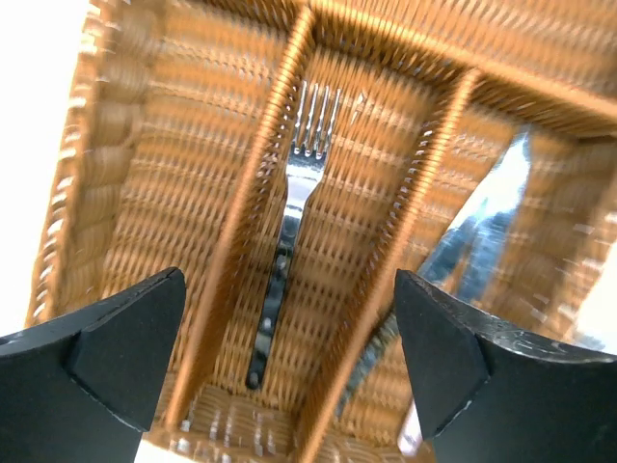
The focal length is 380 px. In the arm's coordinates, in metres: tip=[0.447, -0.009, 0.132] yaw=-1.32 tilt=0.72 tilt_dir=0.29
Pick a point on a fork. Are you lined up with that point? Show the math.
Fork: at (307, 159)
Going straight down, the gripper lands at: (299, 235)
Gap right in the picture ≈ 0.004 m
Gap up in the picture ≈ 0.048 m
Picture right, in the arm's axes = (cos(yaw), sin(yaw)) = (cos(-1.32), sin(-1.32)) = (0.248, -0.969)
Picture up, in the arm's axes = (-sin(yaw), cos(yaw)) = (0.969, 0.248)
Move = gap right · picture right + gap up · picture up = 0.004 · (0.248, -0.969) + 0.048 · (0.969, 0.248) = (0.048, 0.008) m
Goal = tip + move = (0.447, -0.009) + (0.048, 0.008) = (0.495, -0.001) m
Length of the move = √(0.048² + 0.008²) = 0.049 m
Lined up (within 0.02 m)? 0.049 ≥ 0.02, so no
